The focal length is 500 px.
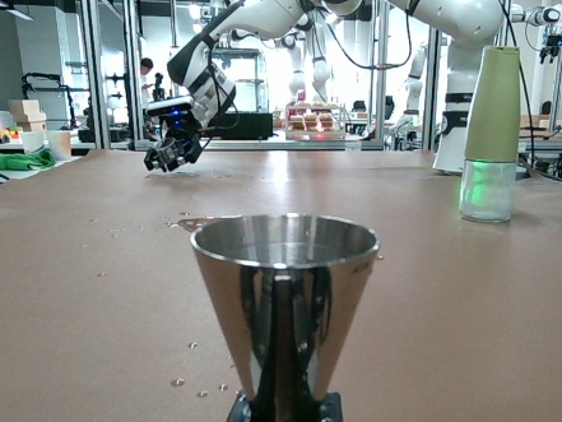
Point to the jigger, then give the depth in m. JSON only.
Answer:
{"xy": [284, 292], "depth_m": 0.109}

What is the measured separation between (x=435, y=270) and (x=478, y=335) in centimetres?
14.3

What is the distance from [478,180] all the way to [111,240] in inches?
18.90

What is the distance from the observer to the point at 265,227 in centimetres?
14.8

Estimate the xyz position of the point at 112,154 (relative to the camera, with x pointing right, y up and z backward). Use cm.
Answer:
(-53.1, 17.5, -162.9)

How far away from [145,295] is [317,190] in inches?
22.63

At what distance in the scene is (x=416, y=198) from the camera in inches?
33.91

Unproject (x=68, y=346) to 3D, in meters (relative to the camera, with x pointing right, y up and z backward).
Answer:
(-0.136, -0.087, -0.320)

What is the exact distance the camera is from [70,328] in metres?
0.35

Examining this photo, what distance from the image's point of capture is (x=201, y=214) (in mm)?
718

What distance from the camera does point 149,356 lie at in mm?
306

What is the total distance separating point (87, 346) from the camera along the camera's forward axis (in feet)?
1.05

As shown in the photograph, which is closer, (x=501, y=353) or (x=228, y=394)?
(x=228, y=394)

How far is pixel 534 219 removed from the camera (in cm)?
67.6

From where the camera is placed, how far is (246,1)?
118.1 cm

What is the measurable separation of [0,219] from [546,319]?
0.68 meters

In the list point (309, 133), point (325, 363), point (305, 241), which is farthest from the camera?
point (309, 133)

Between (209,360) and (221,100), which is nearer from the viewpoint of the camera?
(209,360)
